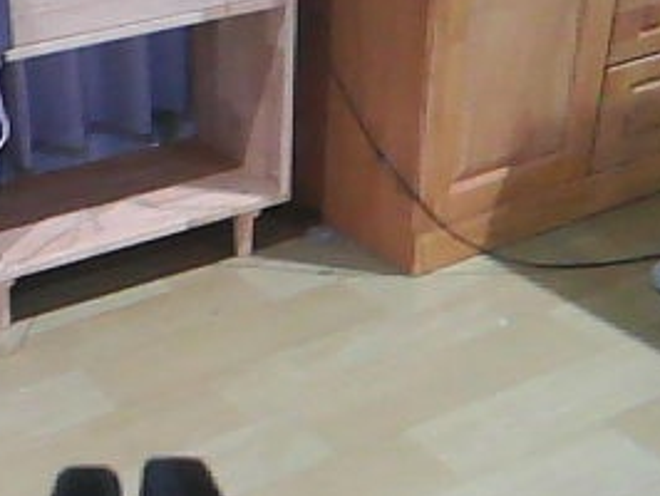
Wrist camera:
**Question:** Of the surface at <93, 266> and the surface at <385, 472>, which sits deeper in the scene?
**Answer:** surface at <93, 266>

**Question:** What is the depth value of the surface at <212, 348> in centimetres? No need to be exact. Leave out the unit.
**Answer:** 183

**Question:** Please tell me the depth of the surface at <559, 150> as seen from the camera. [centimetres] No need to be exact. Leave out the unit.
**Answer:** 215

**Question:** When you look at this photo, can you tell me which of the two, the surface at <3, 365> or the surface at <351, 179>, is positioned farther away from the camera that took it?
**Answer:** surface at <351, 179>

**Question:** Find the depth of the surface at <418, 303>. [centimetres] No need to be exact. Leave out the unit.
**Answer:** 197

